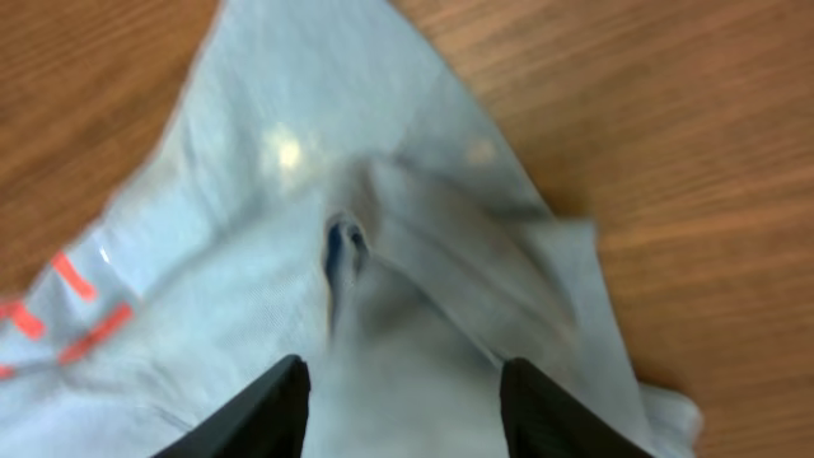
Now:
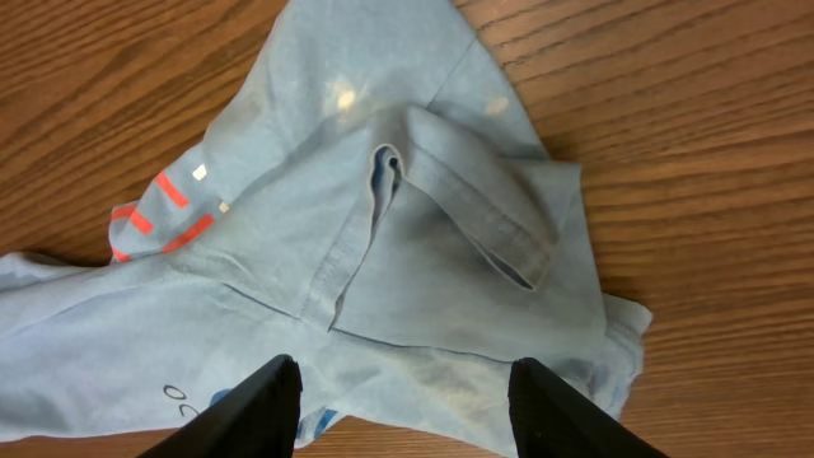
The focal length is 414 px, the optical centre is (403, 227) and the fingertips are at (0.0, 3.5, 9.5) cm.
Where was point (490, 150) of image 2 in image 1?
[477, 210]
